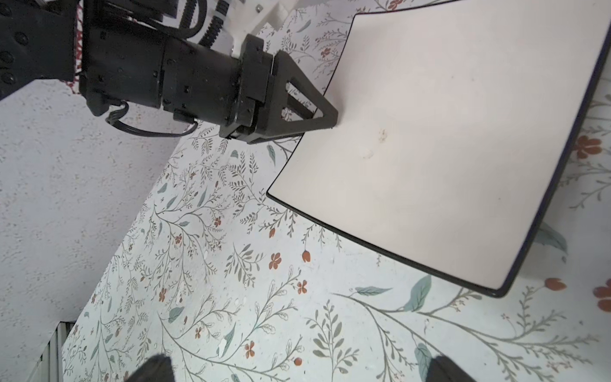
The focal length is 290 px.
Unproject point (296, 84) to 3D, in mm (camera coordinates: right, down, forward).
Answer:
(-8, -88, 263)

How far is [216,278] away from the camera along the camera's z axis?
337 millimetres

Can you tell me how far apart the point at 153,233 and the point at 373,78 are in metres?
0.416

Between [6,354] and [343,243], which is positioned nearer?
[343,243]

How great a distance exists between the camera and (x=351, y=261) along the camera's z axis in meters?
0.238

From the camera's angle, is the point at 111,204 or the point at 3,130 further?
the point at 111,204

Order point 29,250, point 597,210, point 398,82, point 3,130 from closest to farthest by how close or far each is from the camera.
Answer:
point 597,210 < point 398,82 < point 3,130 < point 29,250

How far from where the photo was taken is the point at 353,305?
0.222 metres

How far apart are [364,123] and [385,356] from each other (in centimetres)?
18.4

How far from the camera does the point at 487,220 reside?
7.13 inches

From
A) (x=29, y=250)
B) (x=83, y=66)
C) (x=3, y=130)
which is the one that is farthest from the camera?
(x=29, y=250)

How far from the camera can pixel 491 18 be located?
0.239m

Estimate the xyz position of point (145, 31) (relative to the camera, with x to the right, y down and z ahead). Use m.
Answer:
(-0.117, -0.109, 0.217)

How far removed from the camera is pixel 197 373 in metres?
0.292

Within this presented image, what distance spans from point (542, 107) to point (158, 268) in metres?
0.471

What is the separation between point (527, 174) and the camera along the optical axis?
0.591ft

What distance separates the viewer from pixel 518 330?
0.519 ft

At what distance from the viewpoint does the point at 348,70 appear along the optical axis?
0.319m

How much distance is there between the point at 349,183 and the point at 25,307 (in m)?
0.698

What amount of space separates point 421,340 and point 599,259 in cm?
10.1

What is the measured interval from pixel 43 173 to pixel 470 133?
0.674 meters

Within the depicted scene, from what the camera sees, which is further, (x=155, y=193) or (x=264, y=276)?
(x=155, y=193)

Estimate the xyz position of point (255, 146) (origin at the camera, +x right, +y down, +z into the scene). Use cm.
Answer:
(-6.8, -5.5, 39.8)
